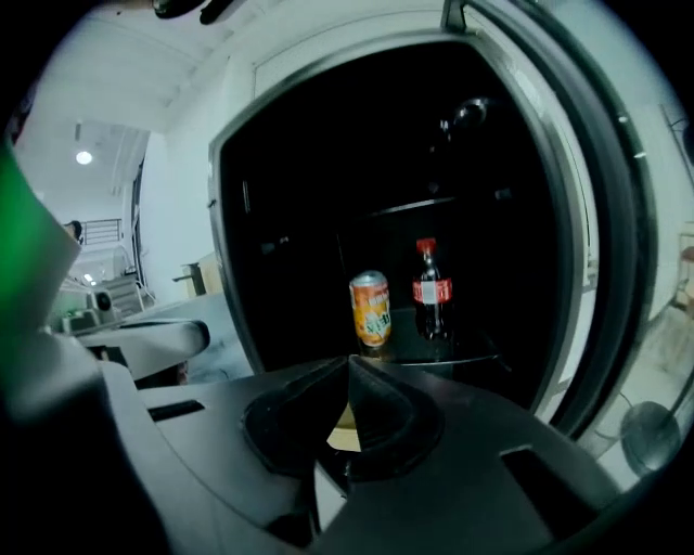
> Find a cola bottle and give the pixel.
(431, 289)
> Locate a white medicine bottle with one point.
I don't see any white medicine bottle in this image.
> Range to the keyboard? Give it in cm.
I'd need a view that shows the keyboard, and this one doesn't.
> Where in the image can you see an orange can?
(369, 308)
